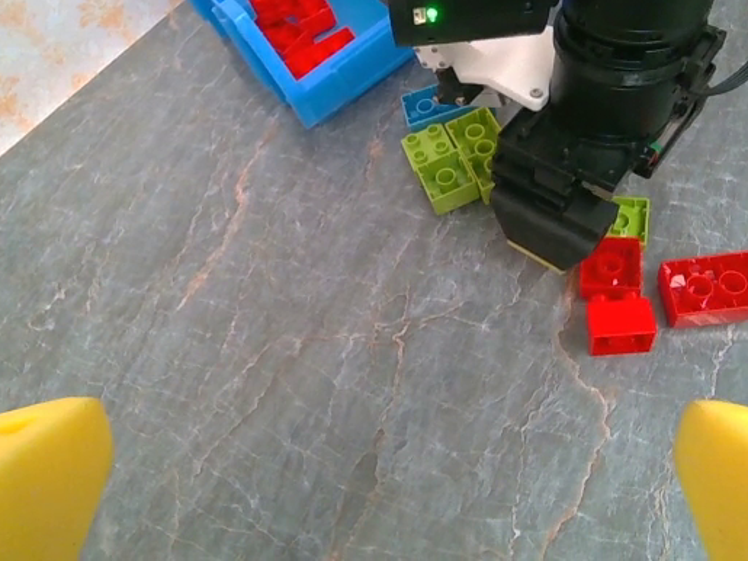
In which direction and by how much should the end effector translate sideways to align with the red lego at x=712, y=291? Use a full sentence. -> The left/right gap between the gripper fingers and the red lego at x=712, y=291 measures 16.6 centimeters to the right.
State the distance between the gripper fingertips and the green brick at x=450, y=186. Use a full sentence. -> Measured from the fingertips, the green brick at x=450, y=186 is 28.9 centimeters away.
In gripper-forward terms, how far away is the red lego at x=712, y=291 from the tips? Use a full sentence. -> Measured along the approach axis, the fingertips are short of the red lego at x=712, y=291 by 17.9 centimeters.
